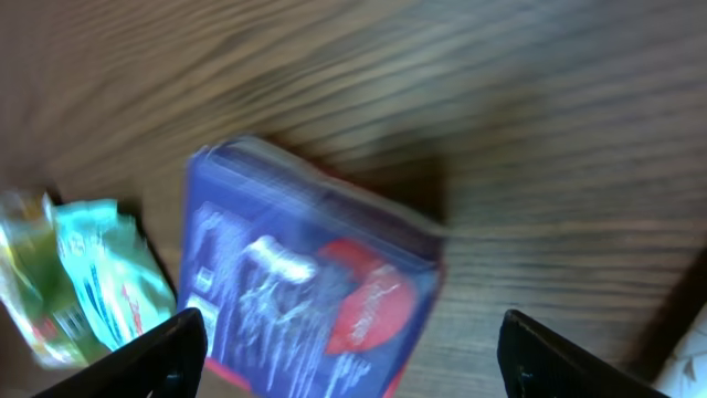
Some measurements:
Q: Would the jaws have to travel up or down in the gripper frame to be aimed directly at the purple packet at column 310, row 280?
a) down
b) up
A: a
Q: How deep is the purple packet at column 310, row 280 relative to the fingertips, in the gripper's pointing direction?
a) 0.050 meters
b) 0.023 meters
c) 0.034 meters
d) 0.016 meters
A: a
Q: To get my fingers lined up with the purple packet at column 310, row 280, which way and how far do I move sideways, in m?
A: 0.017 meters to the left
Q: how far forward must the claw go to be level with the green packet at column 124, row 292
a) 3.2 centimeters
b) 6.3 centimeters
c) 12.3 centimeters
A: c
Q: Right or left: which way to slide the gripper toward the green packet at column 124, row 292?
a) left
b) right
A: a
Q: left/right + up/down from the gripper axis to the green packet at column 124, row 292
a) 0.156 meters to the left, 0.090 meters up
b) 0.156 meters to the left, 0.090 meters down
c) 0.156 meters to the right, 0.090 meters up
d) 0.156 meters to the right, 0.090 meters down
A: b
